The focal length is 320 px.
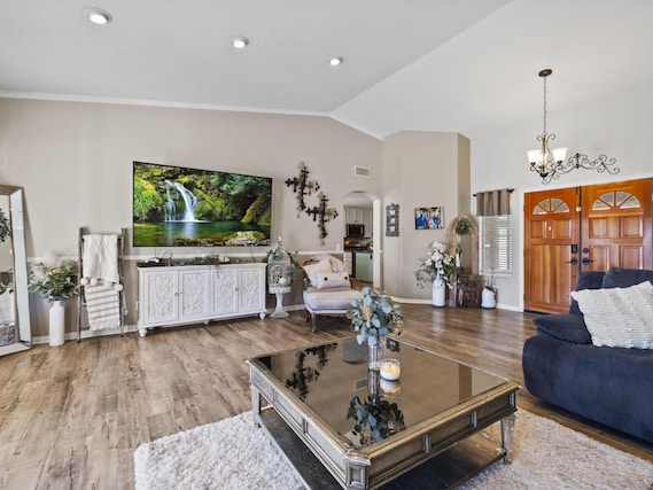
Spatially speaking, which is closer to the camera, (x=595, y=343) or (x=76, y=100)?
(x=595, y=343)

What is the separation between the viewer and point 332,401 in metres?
1.60

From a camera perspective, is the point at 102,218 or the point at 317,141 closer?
the point at 102,218

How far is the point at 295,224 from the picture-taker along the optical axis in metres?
5.56

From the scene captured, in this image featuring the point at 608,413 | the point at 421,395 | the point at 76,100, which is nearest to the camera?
the point at 421,395

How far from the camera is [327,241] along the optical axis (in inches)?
231

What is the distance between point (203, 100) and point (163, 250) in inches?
87.6

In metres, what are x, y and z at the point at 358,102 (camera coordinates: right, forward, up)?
(0.53, 5.30, 2.35)

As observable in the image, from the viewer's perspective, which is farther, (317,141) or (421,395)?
(317,141)

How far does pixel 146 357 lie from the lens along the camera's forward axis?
11.0 feet

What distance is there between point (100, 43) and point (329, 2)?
2.22 metres

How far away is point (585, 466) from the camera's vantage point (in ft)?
5.73

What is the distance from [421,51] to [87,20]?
333cm

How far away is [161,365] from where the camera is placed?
3129mm

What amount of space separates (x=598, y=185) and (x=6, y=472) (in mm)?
6769

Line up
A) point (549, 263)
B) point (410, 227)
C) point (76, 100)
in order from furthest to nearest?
point (410, 227), point (549, 263), point (76, 100)

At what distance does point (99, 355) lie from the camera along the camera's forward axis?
11.2 ft

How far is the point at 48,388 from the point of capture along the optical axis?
263cm

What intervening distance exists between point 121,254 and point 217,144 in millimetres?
2083

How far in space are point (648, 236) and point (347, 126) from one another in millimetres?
4749

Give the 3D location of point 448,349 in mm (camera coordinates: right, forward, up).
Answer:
(1352, 3588, -1163)

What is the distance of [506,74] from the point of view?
4.18 meters

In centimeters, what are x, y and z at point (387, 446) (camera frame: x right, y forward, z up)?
(24, 126, -79)
